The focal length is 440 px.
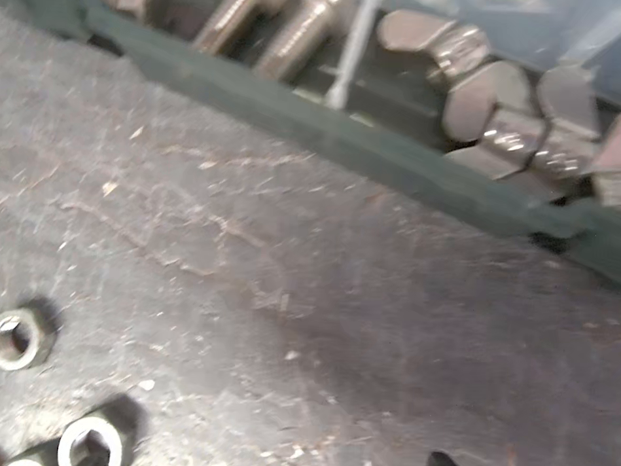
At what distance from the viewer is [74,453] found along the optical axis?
0.15 meters

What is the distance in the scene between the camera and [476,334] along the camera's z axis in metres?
0.17

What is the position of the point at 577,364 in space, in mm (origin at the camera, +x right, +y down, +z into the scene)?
(96, 45, 172)

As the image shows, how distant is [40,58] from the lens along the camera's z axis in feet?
0.60

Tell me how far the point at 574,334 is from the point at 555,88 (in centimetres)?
8.4

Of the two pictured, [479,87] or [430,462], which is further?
[479,87]

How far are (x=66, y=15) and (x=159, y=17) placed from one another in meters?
0.04

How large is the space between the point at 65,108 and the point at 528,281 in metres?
0.20

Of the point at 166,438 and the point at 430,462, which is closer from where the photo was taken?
the point at 430,462

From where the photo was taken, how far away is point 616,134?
16.1 centimetres

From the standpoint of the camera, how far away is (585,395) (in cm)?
17.1

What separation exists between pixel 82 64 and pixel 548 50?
18.2 cm

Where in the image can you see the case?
(261, 84)

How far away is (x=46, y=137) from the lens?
0.583ft

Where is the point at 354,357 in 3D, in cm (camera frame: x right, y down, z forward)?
(1.6, 4.5, 17.0)

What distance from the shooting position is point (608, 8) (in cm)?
13.9

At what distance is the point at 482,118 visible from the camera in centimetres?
16.6
